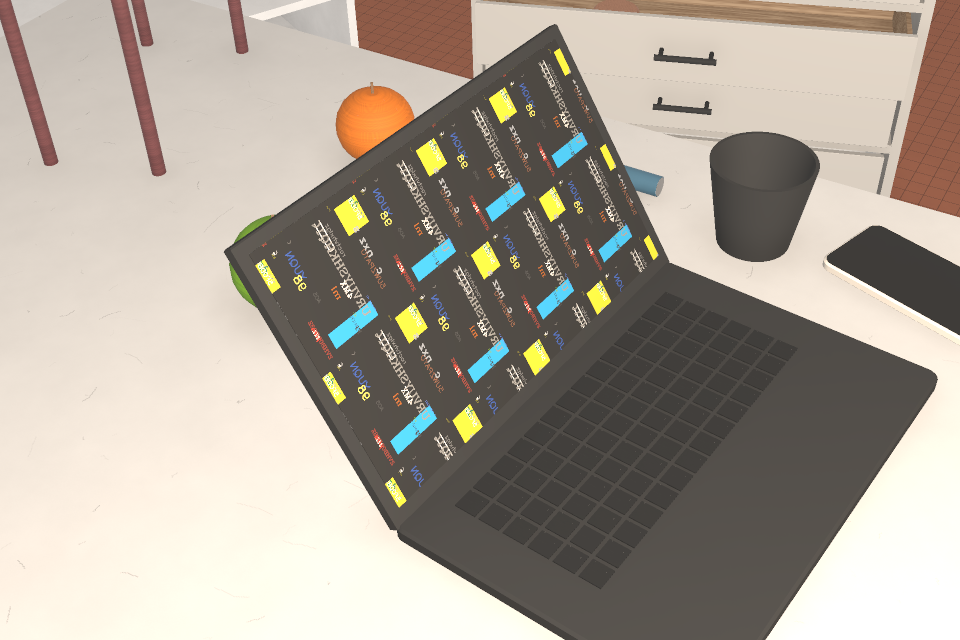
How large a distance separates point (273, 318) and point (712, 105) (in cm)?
164.1

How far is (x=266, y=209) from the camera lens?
41.87 inches

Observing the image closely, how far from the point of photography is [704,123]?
2.259 metres

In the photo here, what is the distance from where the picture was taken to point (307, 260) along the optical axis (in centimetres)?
75.1

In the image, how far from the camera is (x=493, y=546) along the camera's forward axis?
766mm

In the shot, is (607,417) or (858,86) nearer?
(607,417)

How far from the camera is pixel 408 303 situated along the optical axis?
0.800 m

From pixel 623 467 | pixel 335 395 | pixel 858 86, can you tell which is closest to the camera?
pixel 335 395

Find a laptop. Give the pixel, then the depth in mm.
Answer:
[567,373], 882 mm

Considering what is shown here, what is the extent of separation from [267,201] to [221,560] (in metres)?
0.390

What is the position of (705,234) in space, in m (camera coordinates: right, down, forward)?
(0.187, -0.071, 1.022)

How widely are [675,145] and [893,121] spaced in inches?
49.69

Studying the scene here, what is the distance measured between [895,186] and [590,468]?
1.779 m

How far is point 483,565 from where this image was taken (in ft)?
2.477

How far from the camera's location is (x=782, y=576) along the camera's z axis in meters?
0.743

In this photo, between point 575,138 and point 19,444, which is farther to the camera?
point 575,138

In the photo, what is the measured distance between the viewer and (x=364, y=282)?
0.778 meters

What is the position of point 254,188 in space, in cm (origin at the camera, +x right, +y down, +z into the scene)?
(-19.9, -11.6, 108.8)
